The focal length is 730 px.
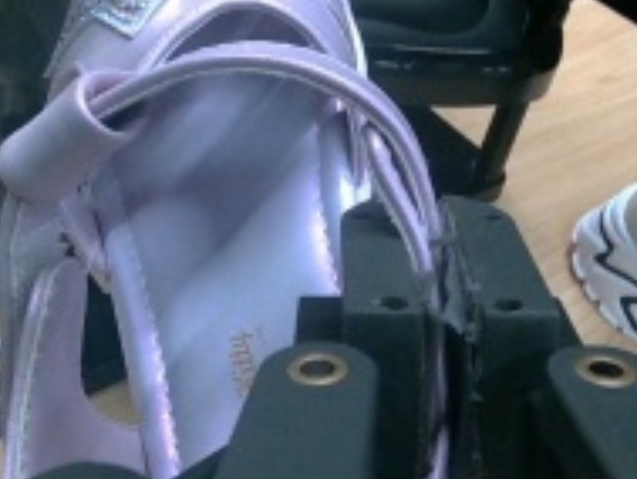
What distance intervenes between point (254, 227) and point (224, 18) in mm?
37

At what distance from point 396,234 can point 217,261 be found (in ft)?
0.11

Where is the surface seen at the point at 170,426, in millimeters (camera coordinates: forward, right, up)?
(116, -23, -30)

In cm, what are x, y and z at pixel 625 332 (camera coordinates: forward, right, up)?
(35.6, 15.5, -4.7)

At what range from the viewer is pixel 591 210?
42.4 cm

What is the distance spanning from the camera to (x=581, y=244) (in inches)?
14.86

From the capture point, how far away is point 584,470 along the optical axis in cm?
6.4

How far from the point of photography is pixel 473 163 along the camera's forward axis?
418 mm

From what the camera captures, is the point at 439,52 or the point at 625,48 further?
the point at 625,48

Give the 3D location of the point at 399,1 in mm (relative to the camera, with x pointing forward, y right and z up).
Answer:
(323, 36, 104)

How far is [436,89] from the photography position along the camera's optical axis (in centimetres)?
30.3

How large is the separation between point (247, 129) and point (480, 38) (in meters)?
0.23

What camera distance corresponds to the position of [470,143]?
43.2cm

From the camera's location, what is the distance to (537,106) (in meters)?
0.50

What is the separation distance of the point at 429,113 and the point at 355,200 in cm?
32.1

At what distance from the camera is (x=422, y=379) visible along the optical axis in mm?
88

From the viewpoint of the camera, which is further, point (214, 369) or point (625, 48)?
point (625, 48)

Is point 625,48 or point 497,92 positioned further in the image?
point 625,48

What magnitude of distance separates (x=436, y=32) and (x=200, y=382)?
24.3cm

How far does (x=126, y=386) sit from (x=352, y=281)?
0.730ft

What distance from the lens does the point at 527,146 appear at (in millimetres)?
461

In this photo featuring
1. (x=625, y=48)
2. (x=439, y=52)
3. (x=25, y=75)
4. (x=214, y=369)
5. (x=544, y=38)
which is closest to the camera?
(x=214, y=369)

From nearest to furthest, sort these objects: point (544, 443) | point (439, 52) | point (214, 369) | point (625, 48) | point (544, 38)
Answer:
point (544, 443) → point (214, 369) → point (439, 52) → point (544, 38) → point (625, 48)
